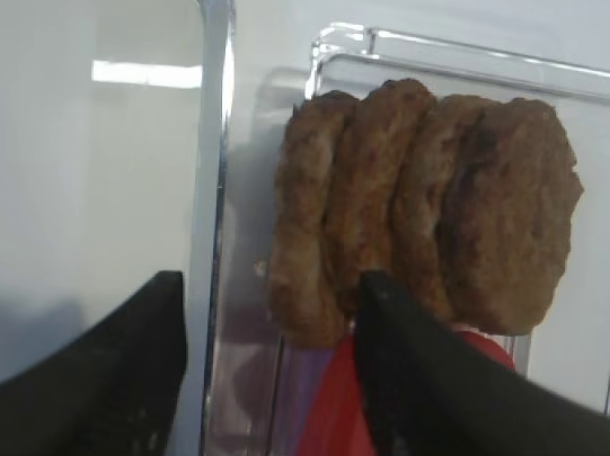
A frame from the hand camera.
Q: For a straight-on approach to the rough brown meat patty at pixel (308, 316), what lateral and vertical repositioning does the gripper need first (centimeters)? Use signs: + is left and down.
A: (-1.0, +2.3)
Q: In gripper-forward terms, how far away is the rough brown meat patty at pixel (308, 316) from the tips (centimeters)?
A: 3.2
